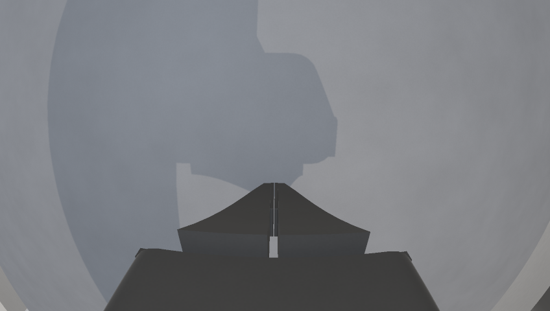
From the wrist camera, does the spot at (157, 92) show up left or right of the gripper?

left

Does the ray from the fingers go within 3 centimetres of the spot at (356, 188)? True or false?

False

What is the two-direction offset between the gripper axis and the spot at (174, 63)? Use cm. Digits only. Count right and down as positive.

[-6, -8]

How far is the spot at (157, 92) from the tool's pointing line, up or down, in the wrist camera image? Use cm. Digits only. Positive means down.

-6

